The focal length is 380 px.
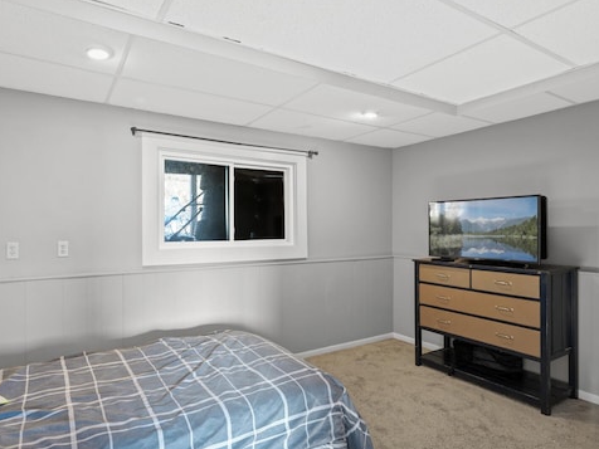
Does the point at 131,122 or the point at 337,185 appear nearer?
the point at 131,122

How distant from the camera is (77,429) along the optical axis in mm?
1470

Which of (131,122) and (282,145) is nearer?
(131,122)

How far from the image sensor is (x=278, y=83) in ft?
8.01

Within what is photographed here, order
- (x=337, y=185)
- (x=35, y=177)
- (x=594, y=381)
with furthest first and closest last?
(x=337, y=185), (x=594, y=381), (x=35, y=177)

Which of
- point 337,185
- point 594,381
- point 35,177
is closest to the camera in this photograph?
point 35,177

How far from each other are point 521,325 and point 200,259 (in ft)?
8.35

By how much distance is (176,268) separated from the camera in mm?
3033

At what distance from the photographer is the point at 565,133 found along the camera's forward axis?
325 cm

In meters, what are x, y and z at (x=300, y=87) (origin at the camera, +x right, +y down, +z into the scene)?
(0.00, -0.90, 2.52)

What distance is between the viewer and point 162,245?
9.91 feet

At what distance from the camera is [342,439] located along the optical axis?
6.37 feet

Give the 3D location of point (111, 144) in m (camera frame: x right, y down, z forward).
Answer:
(-1.43, -0.61, 2.76)

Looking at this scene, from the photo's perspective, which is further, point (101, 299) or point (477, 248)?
point (477, 248)

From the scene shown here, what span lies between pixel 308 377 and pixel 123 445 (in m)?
0.96

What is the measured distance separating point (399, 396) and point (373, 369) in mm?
544

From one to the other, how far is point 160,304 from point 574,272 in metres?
3.21

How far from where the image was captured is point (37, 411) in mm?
1575

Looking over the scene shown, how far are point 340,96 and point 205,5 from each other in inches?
49.5

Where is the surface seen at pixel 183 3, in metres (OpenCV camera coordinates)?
(-0.51, -0.97, 1.64)

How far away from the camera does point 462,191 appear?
3944 mm

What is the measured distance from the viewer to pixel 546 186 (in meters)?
3.36

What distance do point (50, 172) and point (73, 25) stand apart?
123 centimetres
